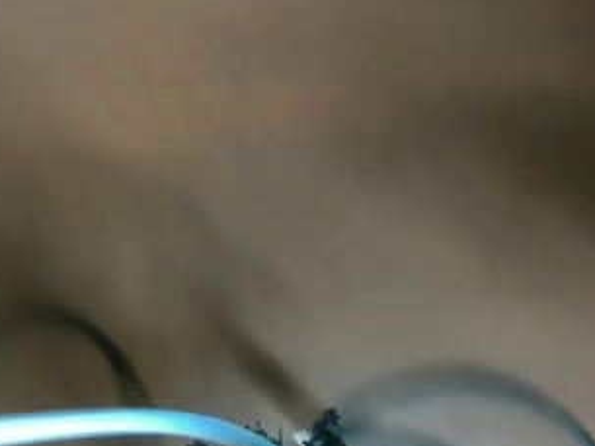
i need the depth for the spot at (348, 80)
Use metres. around 0.316 m
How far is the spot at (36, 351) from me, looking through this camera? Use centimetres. around 31.7 cm
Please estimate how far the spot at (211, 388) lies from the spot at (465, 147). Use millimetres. around 163 mm
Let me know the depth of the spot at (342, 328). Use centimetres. around 28.8 cm
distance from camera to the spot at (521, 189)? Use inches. around 11.3 in
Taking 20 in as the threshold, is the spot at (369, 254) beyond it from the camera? no
